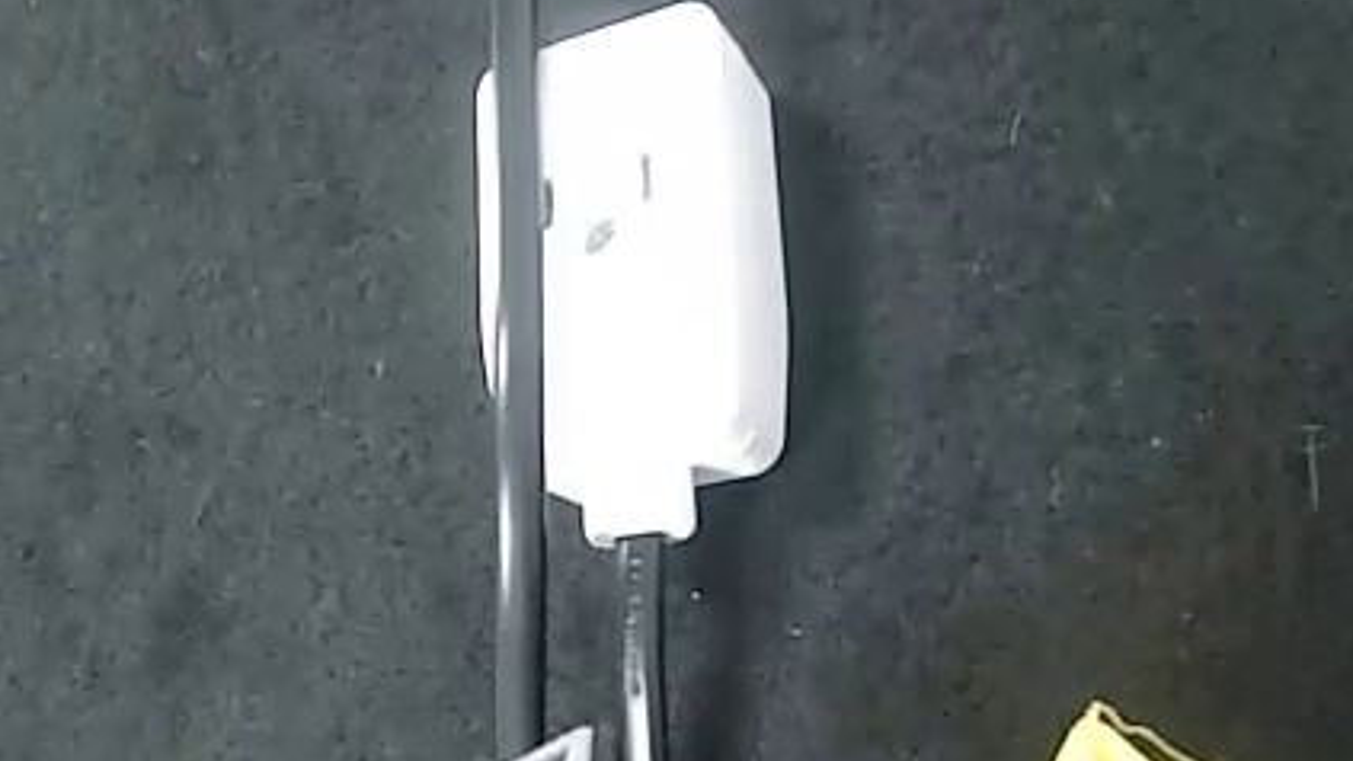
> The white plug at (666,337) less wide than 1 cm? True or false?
false
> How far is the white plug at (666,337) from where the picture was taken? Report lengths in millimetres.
Its depth is about 150 mm.
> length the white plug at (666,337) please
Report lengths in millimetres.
I'd guess 56 mm.
